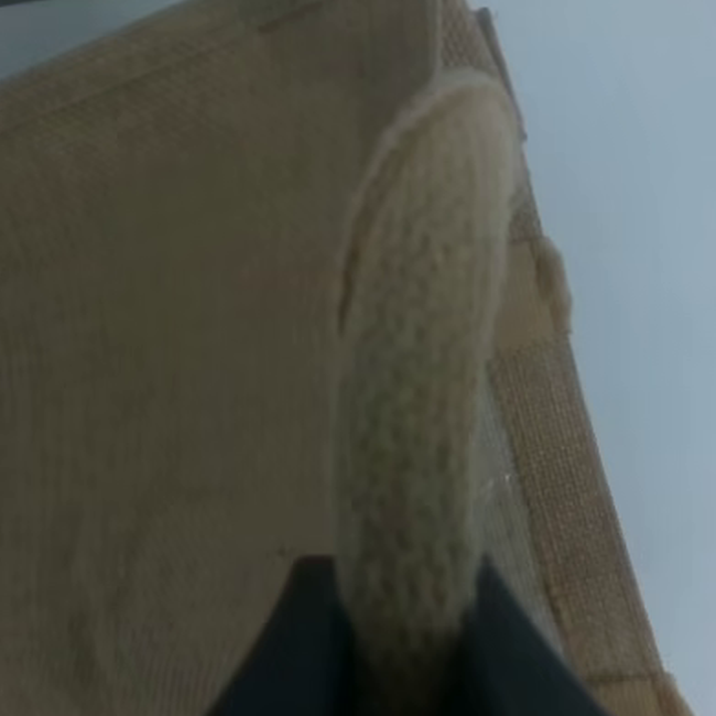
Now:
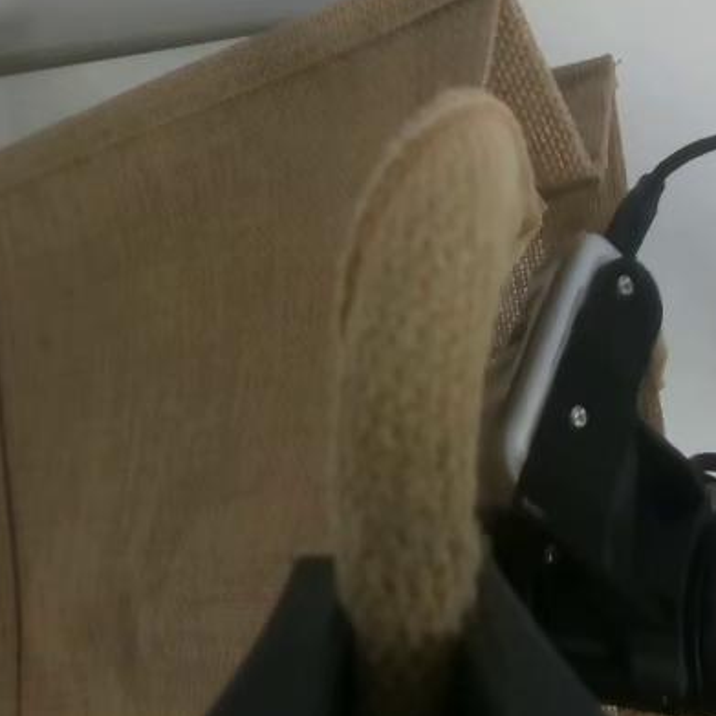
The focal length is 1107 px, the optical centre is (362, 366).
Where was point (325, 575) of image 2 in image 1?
on the gripper
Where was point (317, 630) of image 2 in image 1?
on the gripper
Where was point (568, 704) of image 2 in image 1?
on the gripper
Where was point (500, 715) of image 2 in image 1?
on the gripper
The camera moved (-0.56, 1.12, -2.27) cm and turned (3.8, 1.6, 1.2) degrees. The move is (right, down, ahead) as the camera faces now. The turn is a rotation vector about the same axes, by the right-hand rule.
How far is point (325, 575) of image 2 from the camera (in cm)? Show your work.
Same point in image 1: it moves with the camera, so can't triangulate
Depth ≈ 11.2 cm
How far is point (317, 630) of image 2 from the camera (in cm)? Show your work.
Same point in image 1: it moves with the camera, so can't triangulate
Depth ≈ 10.1 cm
